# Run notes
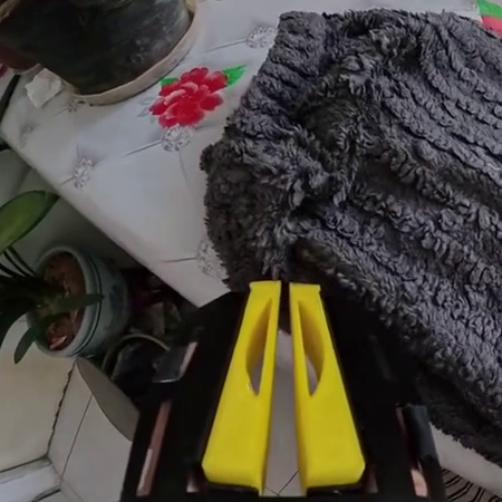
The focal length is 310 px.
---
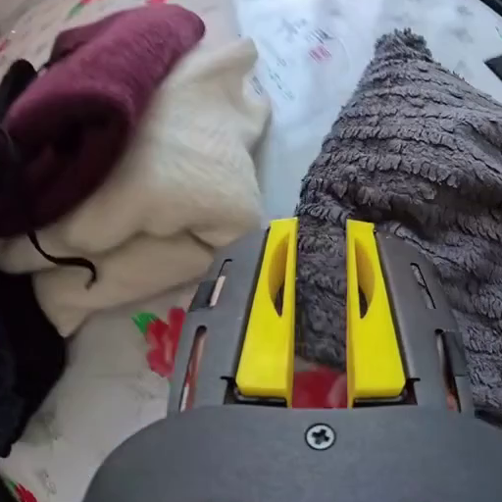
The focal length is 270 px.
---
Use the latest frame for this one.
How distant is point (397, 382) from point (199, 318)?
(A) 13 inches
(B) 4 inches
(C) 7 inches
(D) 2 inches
D
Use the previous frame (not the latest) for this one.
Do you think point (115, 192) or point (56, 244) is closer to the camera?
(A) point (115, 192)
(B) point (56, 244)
A
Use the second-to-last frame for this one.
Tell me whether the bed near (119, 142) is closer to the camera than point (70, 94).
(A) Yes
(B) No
A
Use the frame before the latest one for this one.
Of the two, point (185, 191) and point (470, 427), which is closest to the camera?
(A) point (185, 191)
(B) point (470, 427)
B
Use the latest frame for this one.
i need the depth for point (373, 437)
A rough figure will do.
2 inches
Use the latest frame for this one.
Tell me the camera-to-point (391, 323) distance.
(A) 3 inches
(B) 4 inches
A
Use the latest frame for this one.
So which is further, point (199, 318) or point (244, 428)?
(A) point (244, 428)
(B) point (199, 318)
B
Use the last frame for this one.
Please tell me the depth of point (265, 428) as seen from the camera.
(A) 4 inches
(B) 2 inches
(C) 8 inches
B
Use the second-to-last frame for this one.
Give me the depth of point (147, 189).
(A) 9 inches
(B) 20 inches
A
